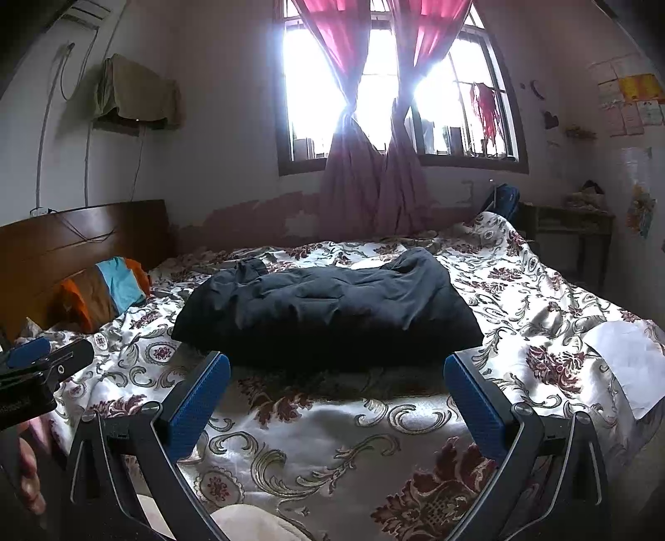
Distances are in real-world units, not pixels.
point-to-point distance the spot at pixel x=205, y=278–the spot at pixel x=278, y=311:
0.9 metres.
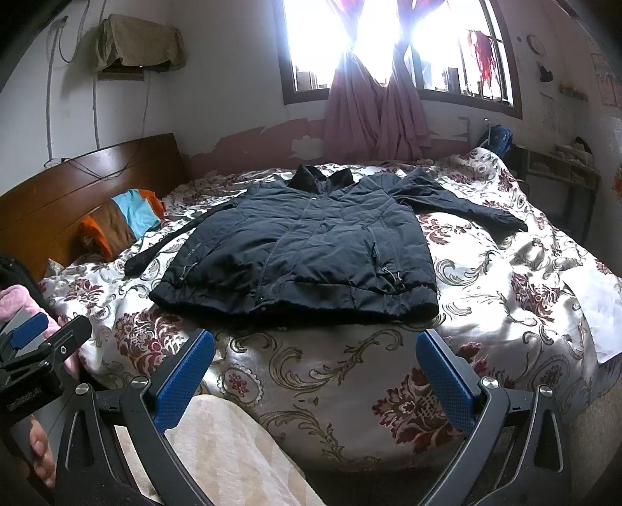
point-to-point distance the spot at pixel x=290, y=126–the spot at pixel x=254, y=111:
0.3 metres.
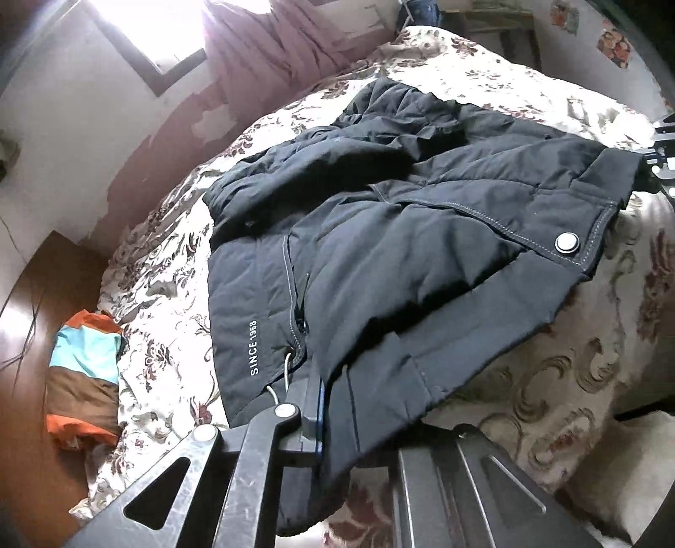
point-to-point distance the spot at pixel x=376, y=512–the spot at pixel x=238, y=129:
1.4 metres.
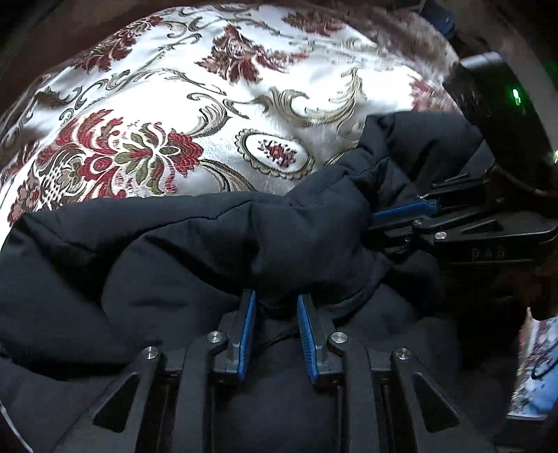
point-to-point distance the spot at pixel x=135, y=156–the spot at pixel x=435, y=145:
0.2 metres.
